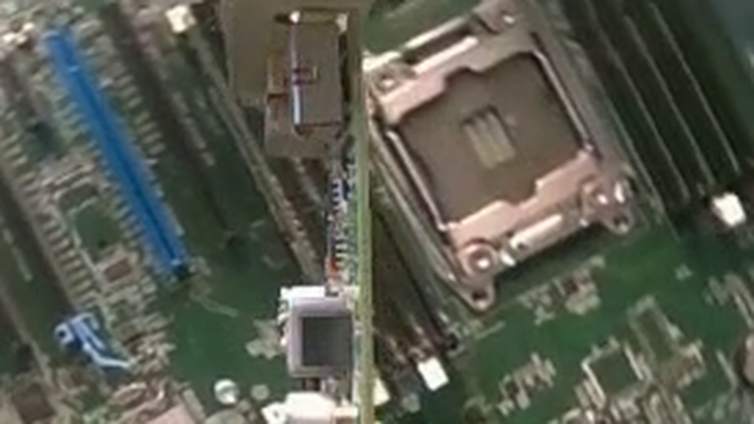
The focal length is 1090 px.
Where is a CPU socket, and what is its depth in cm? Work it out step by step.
Pixel: (507, 161)
Opposite edges: (432, 32), (556, 244)
Span in pixels = √((556 - 432)² + (244 - 32)²) = 246 px
Actual span ≈ 8.4 cm
Depth = focal length · actual span / span in pixels = 1090 · 8.4 / 246 = 37.2 cm
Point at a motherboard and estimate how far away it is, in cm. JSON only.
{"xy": [48, 224], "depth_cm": 37.4}
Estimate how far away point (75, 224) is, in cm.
37.4
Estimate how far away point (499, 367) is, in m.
0.376
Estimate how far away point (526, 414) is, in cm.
37.6
